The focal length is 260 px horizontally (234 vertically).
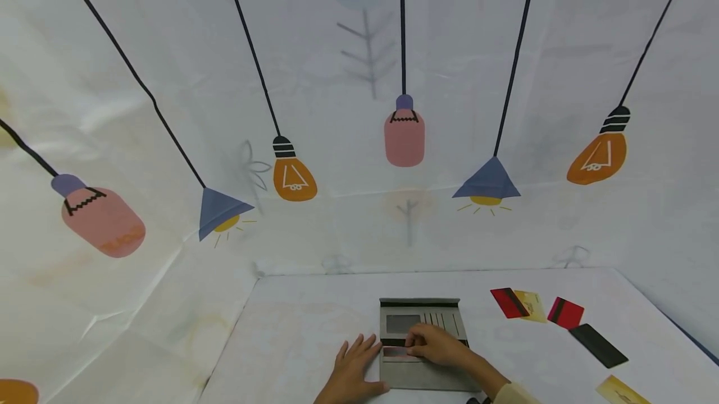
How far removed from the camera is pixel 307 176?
0.561 m

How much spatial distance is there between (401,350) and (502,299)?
0.968 ft

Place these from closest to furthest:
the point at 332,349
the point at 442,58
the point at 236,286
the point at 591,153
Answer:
the point at 442,58 < the point at 591,153 < the point at 332,349 < the point at 236,286

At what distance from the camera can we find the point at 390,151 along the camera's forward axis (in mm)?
513

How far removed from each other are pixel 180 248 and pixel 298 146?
321mm

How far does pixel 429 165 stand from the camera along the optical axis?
1.733 ft

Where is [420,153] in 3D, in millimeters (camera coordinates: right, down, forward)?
(122, -112, 513)

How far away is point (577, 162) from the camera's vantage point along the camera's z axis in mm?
507

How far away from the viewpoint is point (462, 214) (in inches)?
23.87

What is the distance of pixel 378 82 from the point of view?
1.451ft

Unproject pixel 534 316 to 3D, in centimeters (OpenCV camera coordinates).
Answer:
(40.5, 29.2, 59.7)

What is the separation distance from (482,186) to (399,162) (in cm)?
19.1

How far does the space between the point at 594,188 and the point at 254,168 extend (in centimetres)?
73.5

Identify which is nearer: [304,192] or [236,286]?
[304,192]

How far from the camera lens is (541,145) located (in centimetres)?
48.9

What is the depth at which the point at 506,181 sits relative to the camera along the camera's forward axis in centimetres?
54.4

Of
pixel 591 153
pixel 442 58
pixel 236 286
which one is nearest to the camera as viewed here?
pixel 442 58

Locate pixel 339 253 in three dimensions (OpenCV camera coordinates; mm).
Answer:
(-56, 155, 715)

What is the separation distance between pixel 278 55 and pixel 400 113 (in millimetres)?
231

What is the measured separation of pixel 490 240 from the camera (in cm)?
64.8

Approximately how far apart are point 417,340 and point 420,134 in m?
0.481

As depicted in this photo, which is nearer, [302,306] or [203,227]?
[203,227]

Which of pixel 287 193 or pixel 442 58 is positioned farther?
pixel 287 193
